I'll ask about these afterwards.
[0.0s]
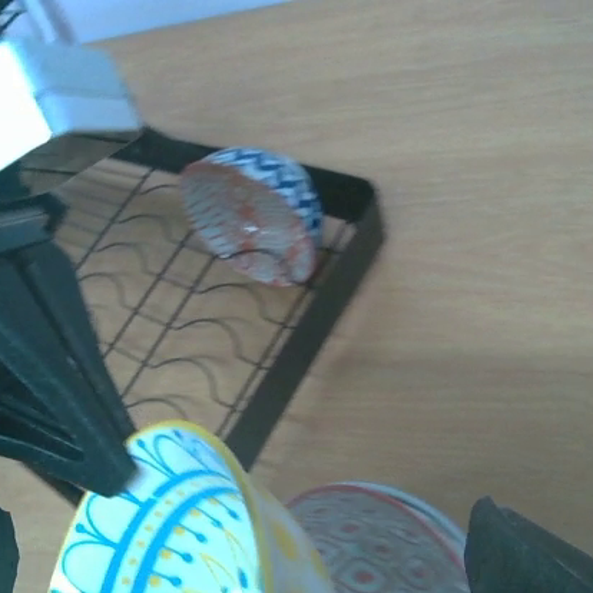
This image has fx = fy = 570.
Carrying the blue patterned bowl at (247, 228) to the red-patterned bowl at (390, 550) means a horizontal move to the right in the frame.
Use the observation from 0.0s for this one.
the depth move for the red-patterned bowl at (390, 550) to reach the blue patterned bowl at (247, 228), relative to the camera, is farther
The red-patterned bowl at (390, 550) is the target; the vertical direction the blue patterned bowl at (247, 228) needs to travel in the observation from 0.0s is down.
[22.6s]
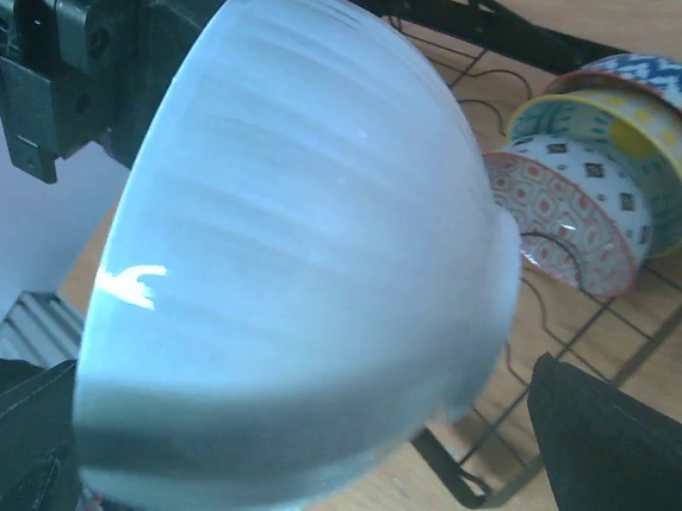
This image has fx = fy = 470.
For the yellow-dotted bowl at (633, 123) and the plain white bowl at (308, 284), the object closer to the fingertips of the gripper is the plain white bowl.
